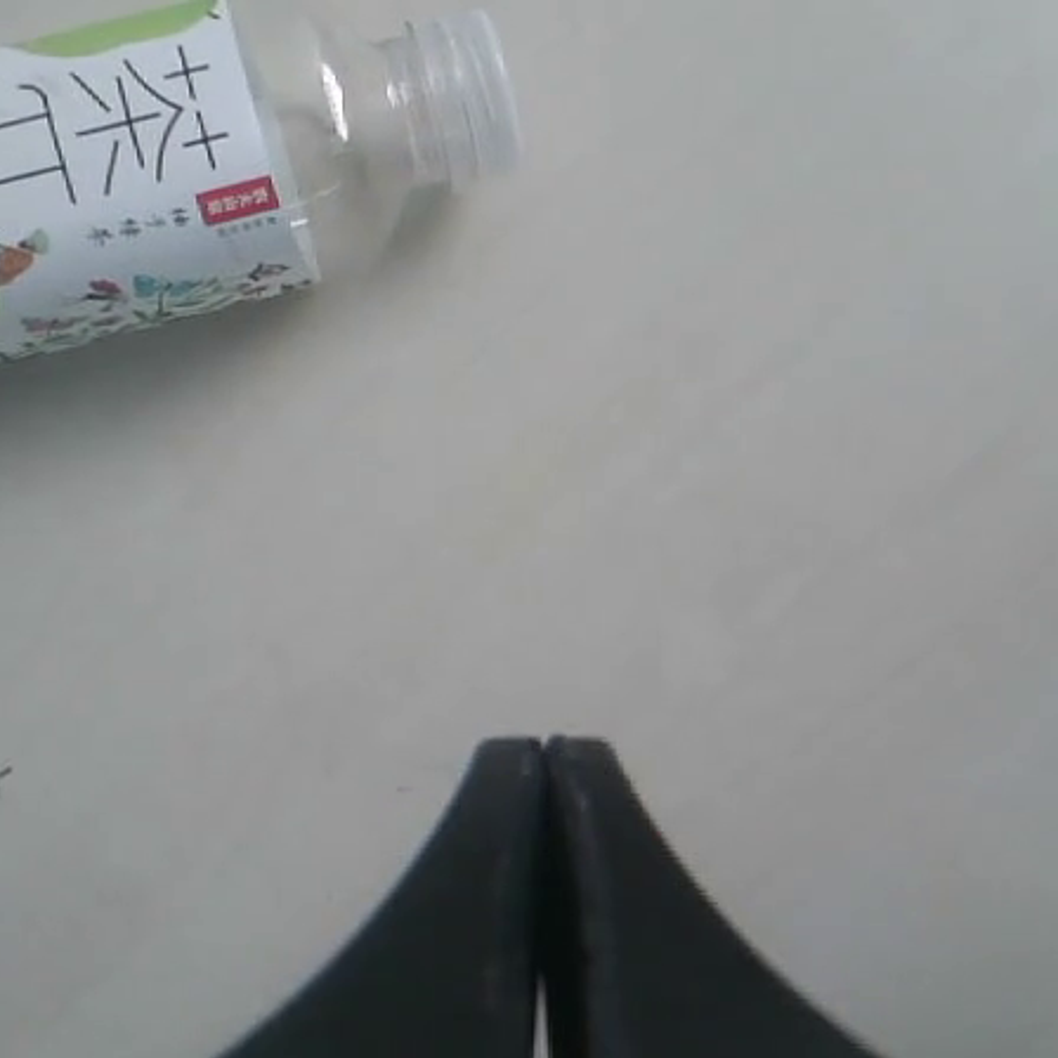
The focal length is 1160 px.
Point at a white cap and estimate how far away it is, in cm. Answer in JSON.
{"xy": [461, 57], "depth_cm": 26.7}
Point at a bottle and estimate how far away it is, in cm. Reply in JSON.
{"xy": [79, 187], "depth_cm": 24.7}
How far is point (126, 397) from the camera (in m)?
0.307
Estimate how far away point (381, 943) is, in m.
0.078
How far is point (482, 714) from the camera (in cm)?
31.0
